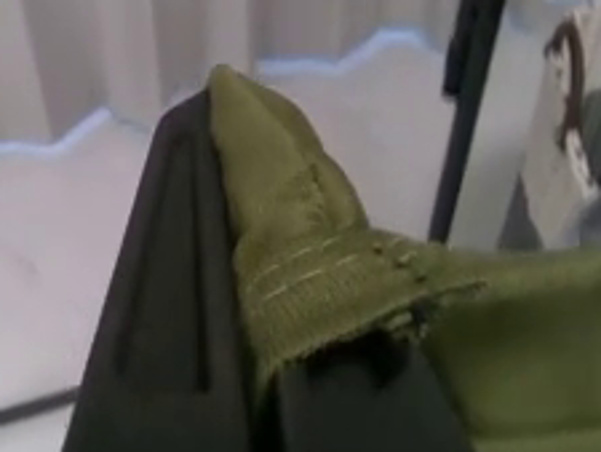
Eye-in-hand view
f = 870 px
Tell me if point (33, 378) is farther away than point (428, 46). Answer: No.
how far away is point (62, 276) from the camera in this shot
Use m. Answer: 1.30 metres.
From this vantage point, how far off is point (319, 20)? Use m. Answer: 1.60 metres.
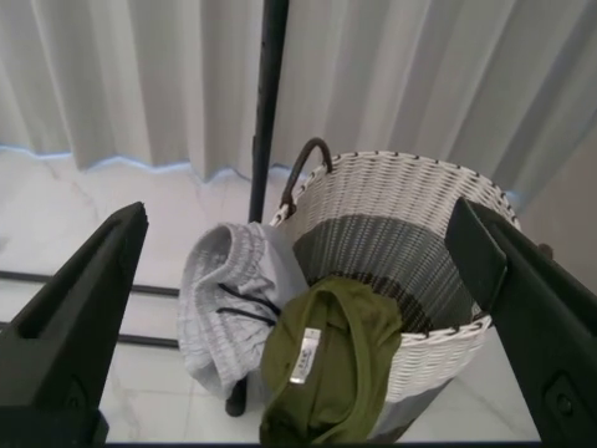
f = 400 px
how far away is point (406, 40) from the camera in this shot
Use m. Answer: 1.12 metres.
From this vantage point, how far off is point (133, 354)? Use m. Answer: 0.85 metres.
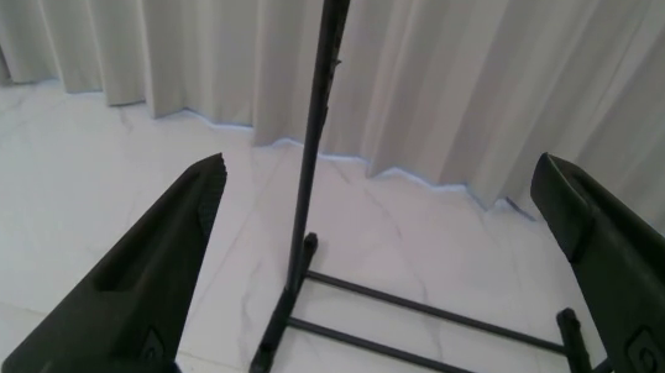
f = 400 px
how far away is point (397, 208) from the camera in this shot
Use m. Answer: 1.29 metres.
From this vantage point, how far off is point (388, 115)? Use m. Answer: 1.25 metres.
